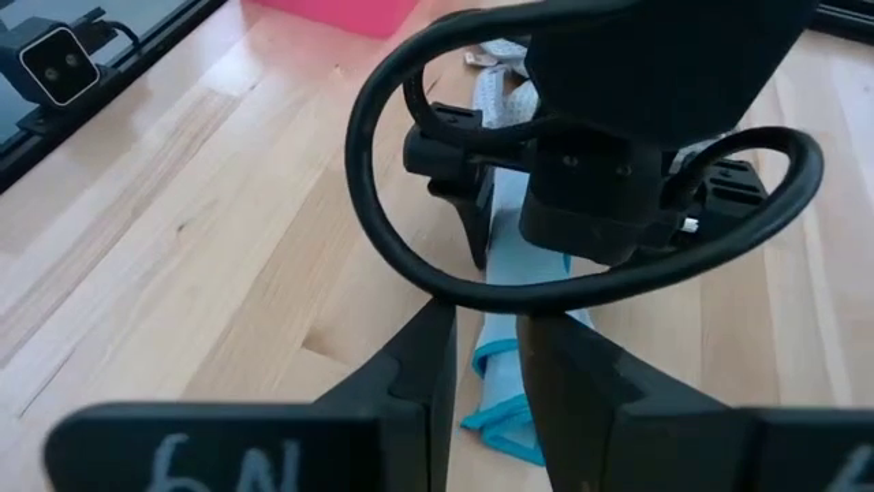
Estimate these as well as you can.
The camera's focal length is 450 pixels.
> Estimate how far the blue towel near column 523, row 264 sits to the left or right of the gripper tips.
3.9 cm right.
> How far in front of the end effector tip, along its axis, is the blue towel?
14.0 cm.
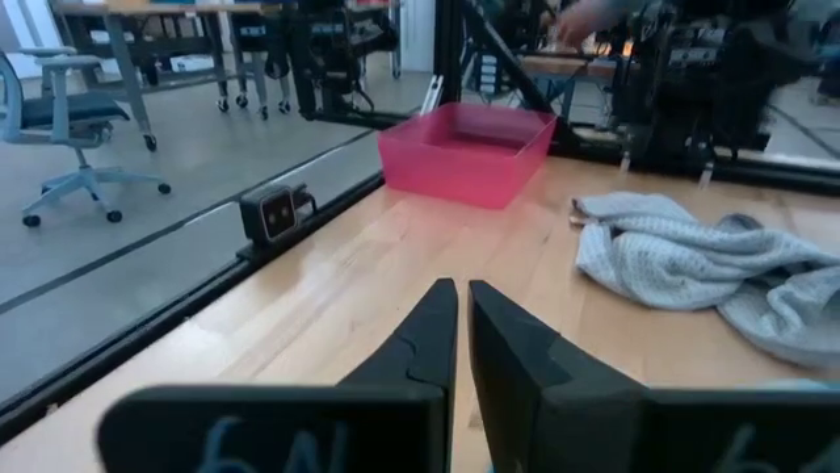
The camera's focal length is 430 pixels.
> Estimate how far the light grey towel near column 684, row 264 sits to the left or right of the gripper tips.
22.4 cm right.
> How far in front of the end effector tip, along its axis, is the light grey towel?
24.6 cm.
